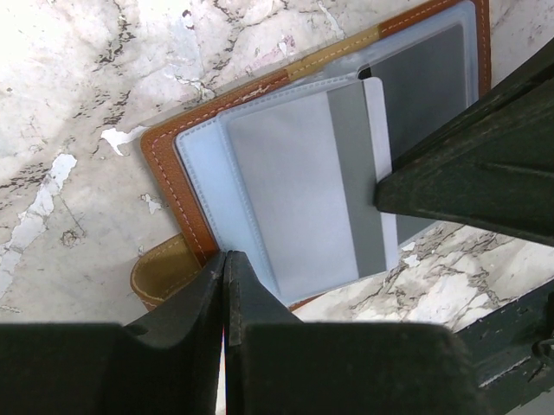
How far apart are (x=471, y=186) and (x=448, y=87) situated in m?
0.06

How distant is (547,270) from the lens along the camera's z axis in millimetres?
285

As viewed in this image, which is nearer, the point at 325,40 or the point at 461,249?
the point at 325,40

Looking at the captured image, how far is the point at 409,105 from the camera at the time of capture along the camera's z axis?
0.16 metres

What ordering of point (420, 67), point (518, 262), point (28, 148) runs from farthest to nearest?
point (518, 262) > point (420, 67) > point (28, 148)

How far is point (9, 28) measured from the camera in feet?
0.32

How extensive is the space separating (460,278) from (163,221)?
7.48 inches

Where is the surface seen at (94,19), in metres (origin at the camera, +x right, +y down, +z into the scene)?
(-0.054, -0.056, 0.107)

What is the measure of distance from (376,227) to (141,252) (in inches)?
3.72

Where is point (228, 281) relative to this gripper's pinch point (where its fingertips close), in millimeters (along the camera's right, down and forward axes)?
(5, 2, -37)

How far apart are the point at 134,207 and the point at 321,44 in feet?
0.30

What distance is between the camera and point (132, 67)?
11.6cm

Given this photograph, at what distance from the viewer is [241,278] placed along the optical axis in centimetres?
10.9

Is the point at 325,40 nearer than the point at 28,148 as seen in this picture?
No

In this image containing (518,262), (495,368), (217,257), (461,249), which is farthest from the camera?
(495,368)

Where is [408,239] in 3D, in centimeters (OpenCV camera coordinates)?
(6.4, 1.6, 19.1)

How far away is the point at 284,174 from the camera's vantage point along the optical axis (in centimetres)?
14.2

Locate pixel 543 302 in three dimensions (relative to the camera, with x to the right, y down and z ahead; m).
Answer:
(0.202, 0.073, 0.301)

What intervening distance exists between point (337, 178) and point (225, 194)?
0.140ft

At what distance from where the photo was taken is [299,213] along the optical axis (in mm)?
150

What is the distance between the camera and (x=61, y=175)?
0.382 ft

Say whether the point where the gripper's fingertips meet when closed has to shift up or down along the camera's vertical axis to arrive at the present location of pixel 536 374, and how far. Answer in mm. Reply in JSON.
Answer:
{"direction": "down", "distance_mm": 120}

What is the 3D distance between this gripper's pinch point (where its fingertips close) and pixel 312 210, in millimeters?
39

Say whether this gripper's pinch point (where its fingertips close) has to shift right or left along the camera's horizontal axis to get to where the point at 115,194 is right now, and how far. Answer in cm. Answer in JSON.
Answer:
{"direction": "left", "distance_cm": 3.6}

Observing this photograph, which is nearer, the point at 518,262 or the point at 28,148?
the point at 28,148

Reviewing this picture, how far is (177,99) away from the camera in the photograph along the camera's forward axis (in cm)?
12.6
